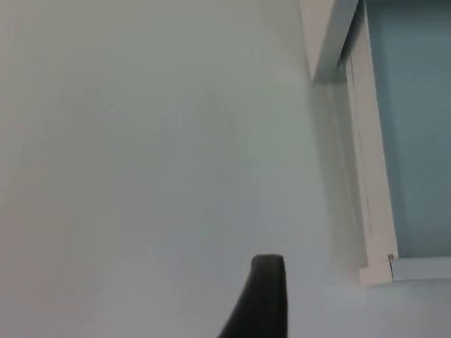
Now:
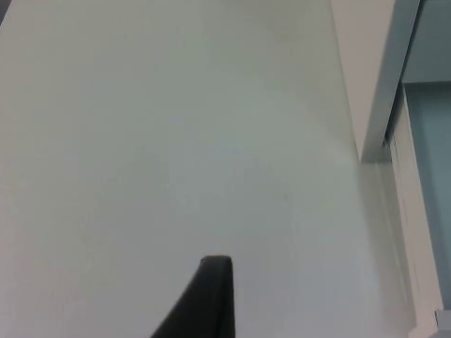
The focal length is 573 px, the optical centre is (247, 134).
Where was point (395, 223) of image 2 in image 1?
[347, 152]
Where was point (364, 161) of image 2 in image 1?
[316, 82]
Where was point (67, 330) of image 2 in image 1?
out of view
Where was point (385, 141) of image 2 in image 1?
[341, 61]
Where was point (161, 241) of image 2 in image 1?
[89, 177]
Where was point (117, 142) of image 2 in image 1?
[33, 59]
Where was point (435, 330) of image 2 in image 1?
[389, 278]
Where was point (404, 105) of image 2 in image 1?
[364, 23]
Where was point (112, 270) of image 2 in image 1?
[33, 211]
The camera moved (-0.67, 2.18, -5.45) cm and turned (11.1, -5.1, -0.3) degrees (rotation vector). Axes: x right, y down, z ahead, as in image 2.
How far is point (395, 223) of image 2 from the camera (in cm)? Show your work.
Same point in image 1: (347, 152)
Lens distortion: small
Corrected for the turn = (347, 152) rotated by (-11.1, 5.1, 0.3) degrees = (404, 268)
Disparity in y = 268 - 223 = 45 px
Pixels from centre = 268 - 134 = 134 px
Depth = (focal length * move down - pixels from centre * move ahead) / disparity = (573 * 2.18 - 134 * (-5.45)) / 45 = (1249.14 - (-730.3)) / 45 = 1979.44 / 45 = 44.0 cm
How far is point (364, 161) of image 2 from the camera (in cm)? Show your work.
Same point in image 1: (316, 82)
Lens distortion: small
Corrected for the turn = (316, 82) rotated by (-11.1, 5.1, 0.3) degrees = (369, 194)
Disparity in y = 194 - 161 = 33 px
Pixels from centre = 194 - 134 = 60 px
Depth = (focal length * move down - pixels from centre * move ahead) / disparity = (573 * 2.18 - 60 * (-5.45)) / 33 = (1249.14 - (-327)) / 33 = 1576.14 / 33 = 47.8 cm
